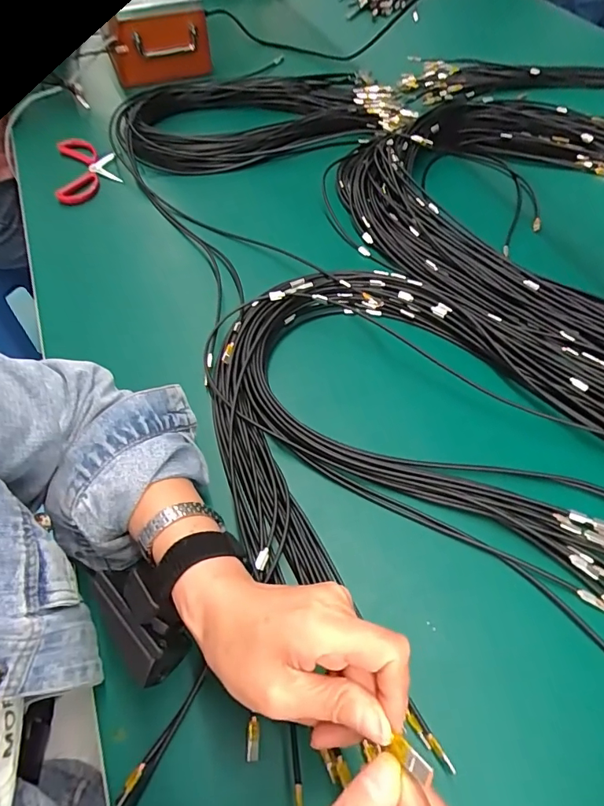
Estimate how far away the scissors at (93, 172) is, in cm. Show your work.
Opposite edges: (57, 143), (122, 182)
Physical size across the view ≈ 11.3 cm
Apparent size = sqrt((122 - 57)^2 + (182 - 143)^2) = 76 px
Focal length ≈ 460 px
Depth = focal length * physical size / apparent size = 460 * 11.3 / 76 = 68.4 cm
